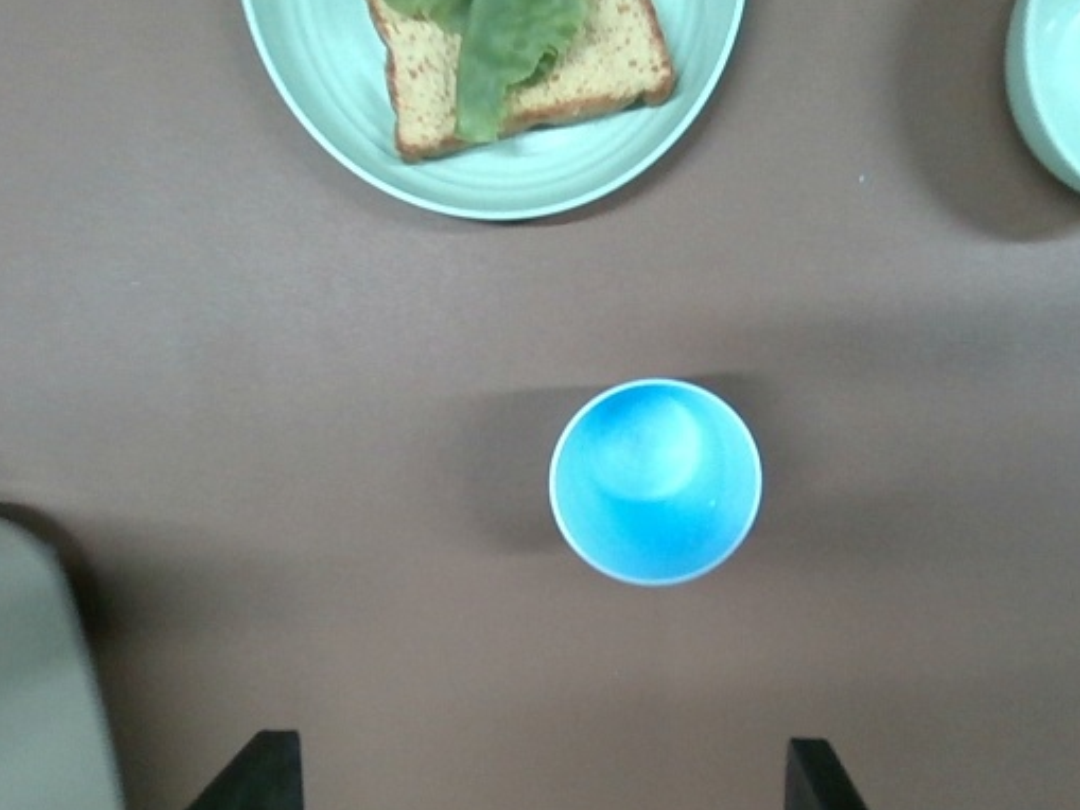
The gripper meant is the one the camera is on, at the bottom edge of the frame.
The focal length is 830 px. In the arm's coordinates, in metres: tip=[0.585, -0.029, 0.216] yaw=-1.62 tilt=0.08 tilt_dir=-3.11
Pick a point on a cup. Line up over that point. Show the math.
Cup: pixel (654, 478)
Spot straight below the gripper: (571, 525)
Gap right in the image ≈ 0.039 m
Gap up in the image ≈ 0.022 m
Image right, in the arm's axes = (cos(yaw), sin(yaw)) = (cos(-1.62), sin(-1.62)) = (-0.049, -0.999)
Image up, in the arm's axes = (-sin(yaw), cos(yaw)) = (0.999, -0.049)
Move = gap right × image right + gap up × image up = 0.039 × (-0.049, -0.999) + 0.022 × (0.999, -0.049) = (0.020, -0.040) m
Target = tip + move = (0.585, -0.029) + (0.020, -0.040) = (0.605, -0.069) m
Length of the move = √(0.020² + (-0.040)²) = 0.045 m
Lined up to begin with (within 0.02 m)? 0.045 ≥ 0.02, so no
